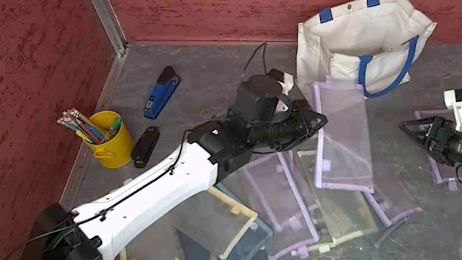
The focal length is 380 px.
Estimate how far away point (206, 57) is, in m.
1.201
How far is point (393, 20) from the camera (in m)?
1.093
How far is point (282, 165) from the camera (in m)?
0.909
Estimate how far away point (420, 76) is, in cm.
115.1
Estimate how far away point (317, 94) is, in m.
0.785
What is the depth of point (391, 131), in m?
1.032
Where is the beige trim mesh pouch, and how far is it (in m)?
(226, 221), 0.848 m
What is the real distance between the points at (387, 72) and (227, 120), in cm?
55.4
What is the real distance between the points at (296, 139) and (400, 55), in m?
0.462
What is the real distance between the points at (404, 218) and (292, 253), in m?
0.266
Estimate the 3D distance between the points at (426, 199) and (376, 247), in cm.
18.9
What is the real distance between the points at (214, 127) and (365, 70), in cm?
45.3
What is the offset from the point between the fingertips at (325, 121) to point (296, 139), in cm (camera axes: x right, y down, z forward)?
-6.0, 2.3, -8.0
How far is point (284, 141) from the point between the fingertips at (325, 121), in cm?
12.0
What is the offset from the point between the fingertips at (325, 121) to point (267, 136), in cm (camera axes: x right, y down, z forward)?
-10.8, 1.3, -12.2
